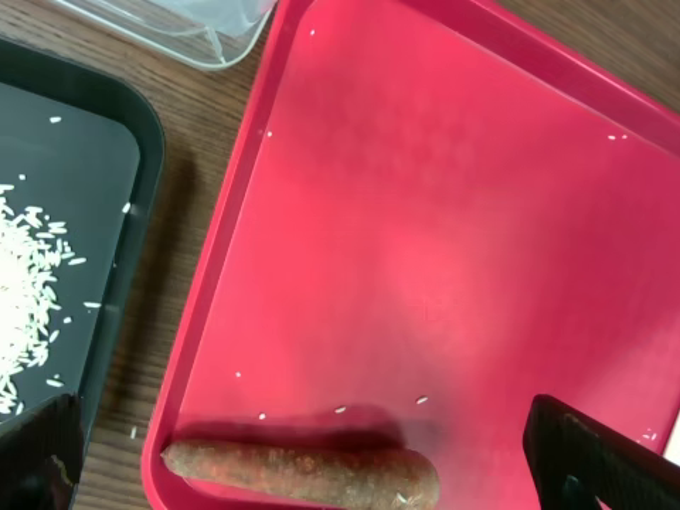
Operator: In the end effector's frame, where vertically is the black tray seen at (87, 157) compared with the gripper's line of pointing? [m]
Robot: 0.024 up
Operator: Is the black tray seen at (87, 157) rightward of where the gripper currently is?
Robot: nope
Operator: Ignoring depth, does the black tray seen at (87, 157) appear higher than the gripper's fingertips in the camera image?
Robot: yep
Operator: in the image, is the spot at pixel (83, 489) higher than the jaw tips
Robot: nope
